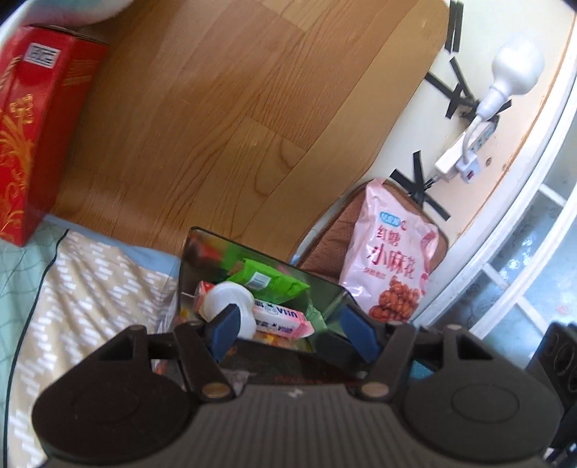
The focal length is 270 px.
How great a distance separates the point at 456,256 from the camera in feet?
1.930

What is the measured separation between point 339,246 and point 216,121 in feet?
0.851

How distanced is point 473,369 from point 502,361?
1.3 cm

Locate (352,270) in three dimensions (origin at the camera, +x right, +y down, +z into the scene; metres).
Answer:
(0.078, 0.031, 0.366)

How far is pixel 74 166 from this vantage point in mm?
219

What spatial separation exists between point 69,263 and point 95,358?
18.5cm

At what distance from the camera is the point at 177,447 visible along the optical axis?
0.129 ft

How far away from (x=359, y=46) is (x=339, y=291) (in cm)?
30.1

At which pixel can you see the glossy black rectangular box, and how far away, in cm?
(326, 288), 31.6 cm

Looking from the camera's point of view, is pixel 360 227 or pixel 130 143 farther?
pixel 360 227

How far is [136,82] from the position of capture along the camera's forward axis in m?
0.200

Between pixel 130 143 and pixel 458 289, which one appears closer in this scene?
pixel 130 143

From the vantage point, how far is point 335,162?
1.075 ft

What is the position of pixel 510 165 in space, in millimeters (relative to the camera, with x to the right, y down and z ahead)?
(548, -212, 502)

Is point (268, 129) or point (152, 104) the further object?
point (268, 129)

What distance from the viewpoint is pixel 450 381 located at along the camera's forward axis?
58 millimetres

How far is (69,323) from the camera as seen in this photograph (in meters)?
0.143

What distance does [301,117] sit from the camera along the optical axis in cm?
28.0
